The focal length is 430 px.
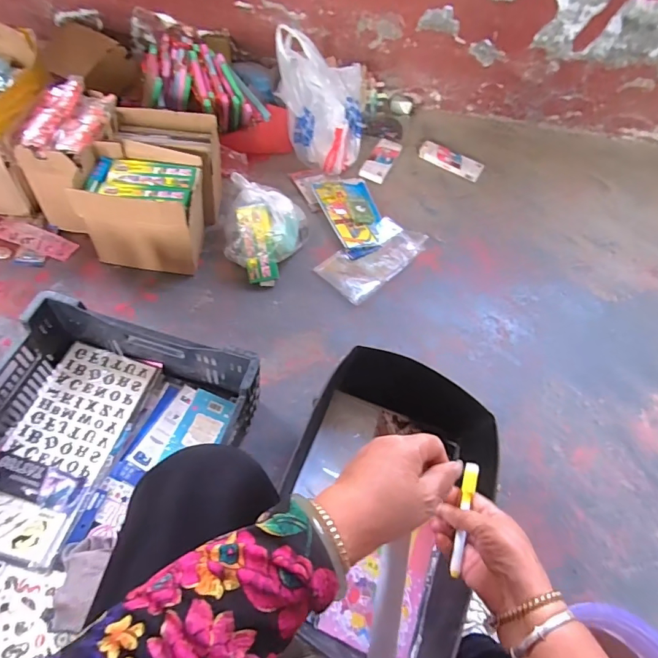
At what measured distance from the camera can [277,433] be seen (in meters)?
0.867

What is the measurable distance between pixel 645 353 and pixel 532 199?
2.098 feet

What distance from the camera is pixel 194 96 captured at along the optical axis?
1159mm

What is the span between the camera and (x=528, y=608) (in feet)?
1.166

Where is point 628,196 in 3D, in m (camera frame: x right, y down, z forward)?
(1.104, -0.490, 1.576)

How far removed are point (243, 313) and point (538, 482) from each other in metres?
0.739

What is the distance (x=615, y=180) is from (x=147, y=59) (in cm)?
165.6

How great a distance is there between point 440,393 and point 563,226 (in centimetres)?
98.6

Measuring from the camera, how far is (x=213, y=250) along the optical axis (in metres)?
1.099

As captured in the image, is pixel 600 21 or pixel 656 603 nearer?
pixel 656 603

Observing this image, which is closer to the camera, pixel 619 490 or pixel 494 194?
pixel 619 490

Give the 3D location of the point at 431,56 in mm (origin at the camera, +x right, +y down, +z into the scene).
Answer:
(366, -969, 1521)

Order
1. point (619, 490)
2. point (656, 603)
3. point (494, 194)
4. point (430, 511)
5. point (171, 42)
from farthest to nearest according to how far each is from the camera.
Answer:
point (494, 194) > point (171, 42) > point (619, 490) > point (656, 603) > point (430, 511)

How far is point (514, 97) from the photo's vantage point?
5.420ft

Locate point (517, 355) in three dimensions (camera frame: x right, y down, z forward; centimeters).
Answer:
(47.3, 6.5, 107.0)

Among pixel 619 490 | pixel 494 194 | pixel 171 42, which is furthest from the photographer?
pixel 494 194

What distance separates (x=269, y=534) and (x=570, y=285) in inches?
49.15

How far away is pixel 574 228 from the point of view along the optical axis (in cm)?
143.4

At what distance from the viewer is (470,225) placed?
1.338 meters

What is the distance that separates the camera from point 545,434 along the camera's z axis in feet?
3.134

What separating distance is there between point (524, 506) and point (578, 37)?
62.90 inches

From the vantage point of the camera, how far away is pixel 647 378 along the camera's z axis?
109.6cm
